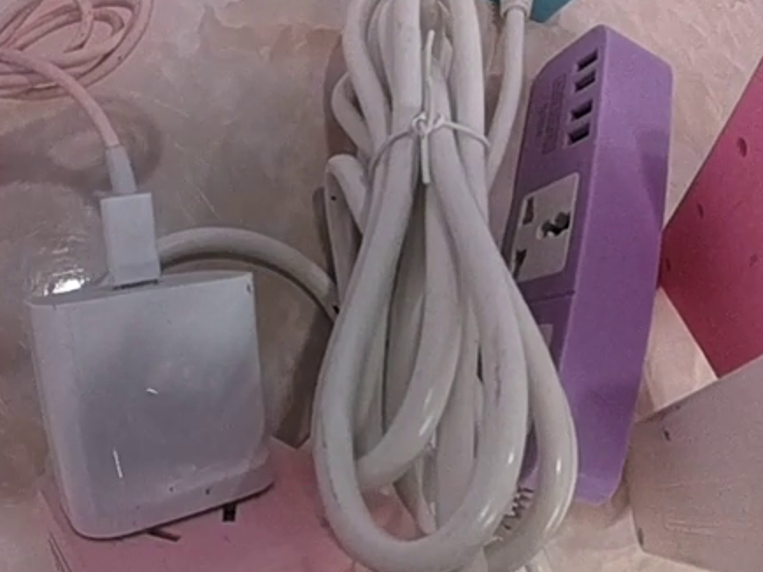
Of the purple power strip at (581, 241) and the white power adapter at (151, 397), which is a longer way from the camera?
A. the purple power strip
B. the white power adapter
A
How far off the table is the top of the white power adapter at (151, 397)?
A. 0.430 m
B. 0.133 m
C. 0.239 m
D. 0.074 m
D
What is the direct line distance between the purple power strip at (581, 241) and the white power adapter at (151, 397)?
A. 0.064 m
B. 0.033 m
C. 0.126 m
C
